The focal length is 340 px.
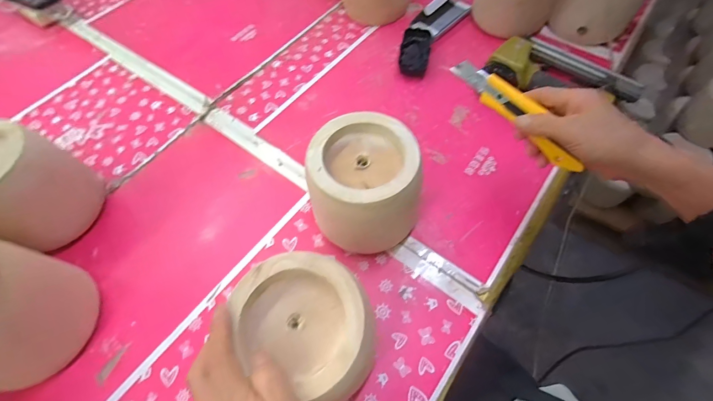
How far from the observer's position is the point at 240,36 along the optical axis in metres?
0.68

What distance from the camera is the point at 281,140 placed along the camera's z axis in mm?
538

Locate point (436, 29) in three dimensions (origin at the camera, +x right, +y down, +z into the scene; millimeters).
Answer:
(153, -328, 646)

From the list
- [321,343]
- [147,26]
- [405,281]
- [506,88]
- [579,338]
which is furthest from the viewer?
[579,338]

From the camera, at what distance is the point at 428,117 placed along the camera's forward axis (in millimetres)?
562

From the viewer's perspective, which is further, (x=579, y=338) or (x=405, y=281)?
(x=579, y=338)

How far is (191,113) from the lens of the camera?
1.889ft

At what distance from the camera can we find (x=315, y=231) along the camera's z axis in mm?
463

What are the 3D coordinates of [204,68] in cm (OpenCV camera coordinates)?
(-28.5, -24.8, 63.3)

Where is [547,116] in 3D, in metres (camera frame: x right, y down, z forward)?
(0.191, -0.084, 0.337)

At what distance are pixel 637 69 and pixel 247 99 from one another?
1.32 m

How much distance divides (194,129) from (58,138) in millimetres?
229

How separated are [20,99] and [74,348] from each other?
1.744 ft

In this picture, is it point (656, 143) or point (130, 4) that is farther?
point (130, 4)

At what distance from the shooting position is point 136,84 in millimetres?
619

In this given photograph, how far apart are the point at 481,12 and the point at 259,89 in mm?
441

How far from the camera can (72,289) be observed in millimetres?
393

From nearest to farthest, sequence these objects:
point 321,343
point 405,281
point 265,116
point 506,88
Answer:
1. point 321,343
2. point 506,88
3. point 405,281
4. point 265,116

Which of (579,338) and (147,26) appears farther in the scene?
(579,338)

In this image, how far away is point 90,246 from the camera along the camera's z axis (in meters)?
0.46

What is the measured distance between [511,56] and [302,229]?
0.41 m

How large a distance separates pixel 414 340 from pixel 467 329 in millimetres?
65

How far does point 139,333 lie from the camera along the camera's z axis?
0.41 meters
